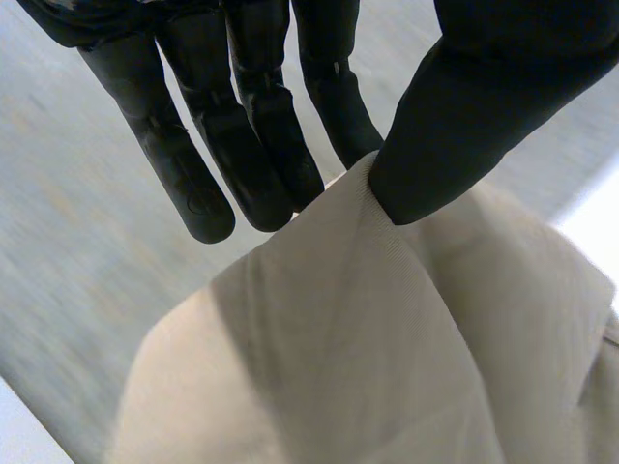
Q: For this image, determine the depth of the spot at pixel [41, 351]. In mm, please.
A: 575 millimetres
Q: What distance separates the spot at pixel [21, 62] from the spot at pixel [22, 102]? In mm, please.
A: 69 millimetres
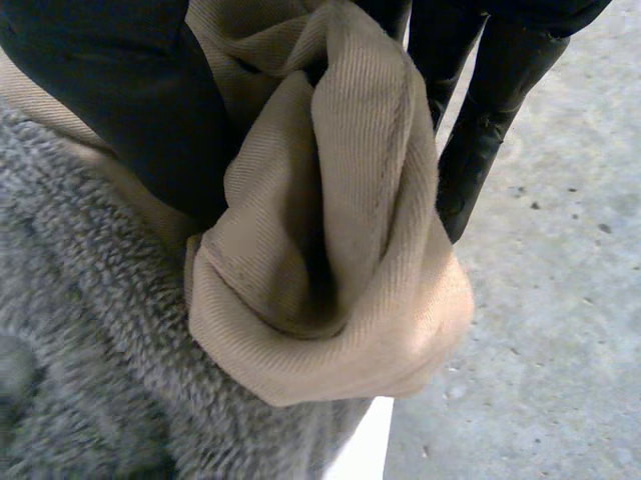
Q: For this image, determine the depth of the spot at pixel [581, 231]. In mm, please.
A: 429 millimetres
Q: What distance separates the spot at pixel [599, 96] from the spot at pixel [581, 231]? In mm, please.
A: 144 millimetres
